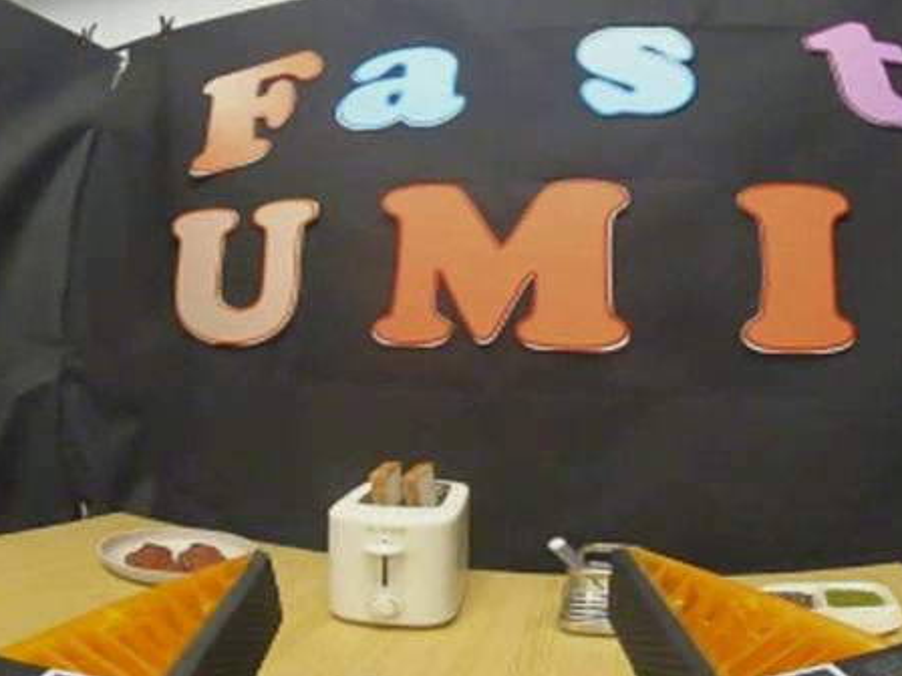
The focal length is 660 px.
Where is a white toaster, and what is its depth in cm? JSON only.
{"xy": [395, 544], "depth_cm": 64.0}
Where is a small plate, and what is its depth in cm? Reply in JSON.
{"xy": [172, 540], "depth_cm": 90.1}
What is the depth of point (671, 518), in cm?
86.0
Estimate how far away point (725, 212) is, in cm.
87.5
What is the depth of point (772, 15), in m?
0.876
